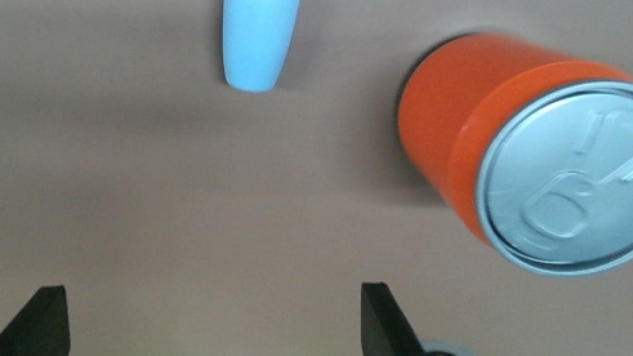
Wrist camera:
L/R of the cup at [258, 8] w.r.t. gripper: right
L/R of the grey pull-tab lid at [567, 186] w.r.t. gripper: right
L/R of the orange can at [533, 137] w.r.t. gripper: right
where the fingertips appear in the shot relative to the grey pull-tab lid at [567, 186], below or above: below
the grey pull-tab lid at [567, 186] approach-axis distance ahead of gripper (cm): 21.3
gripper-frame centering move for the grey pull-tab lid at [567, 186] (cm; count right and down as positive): 25.9, 2.4
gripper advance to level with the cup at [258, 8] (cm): 33.4
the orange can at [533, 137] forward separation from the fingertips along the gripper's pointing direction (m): 0.208
